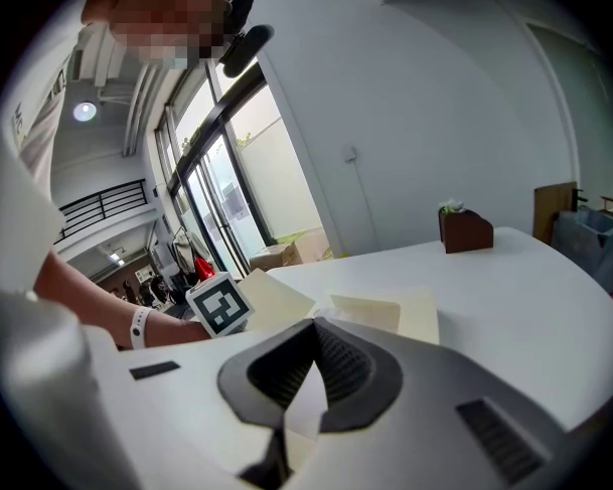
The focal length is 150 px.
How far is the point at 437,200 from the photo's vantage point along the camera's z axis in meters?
0.761

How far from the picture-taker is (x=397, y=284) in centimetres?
36.0

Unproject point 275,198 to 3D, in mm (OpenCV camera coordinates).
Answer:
(-346, -511, 1629)

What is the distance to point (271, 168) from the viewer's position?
4.913 feet

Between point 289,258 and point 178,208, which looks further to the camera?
point 178,208

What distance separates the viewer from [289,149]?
1.322 metres

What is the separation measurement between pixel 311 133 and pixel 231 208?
5.100 ft

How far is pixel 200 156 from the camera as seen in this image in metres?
1.860

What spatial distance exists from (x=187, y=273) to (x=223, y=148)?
2.091 metres

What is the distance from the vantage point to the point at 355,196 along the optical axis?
3.281 ft

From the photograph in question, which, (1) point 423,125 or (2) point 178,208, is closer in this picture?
(1) point 423,125

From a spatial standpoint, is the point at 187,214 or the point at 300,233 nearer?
the point at 300,233

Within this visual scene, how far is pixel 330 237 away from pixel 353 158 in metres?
0.609

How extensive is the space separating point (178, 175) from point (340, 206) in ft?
9.754

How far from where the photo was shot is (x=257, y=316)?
0.369 metres

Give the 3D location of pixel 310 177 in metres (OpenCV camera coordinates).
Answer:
(0.028, -0.501, 1.073)

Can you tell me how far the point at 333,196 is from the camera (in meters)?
1.071

